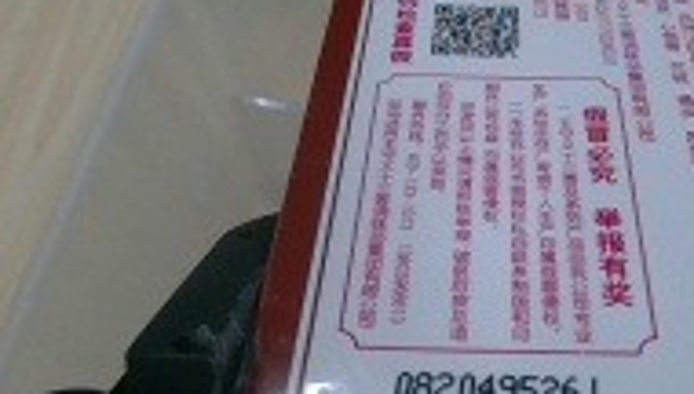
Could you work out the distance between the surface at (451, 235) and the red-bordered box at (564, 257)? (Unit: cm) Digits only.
1
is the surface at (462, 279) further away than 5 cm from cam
Yes
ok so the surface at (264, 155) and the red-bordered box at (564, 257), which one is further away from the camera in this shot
surface at (264, 155)
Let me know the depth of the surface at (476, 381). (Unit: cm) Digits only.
6
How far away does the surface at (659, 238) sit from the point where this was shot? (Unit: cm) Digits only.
7
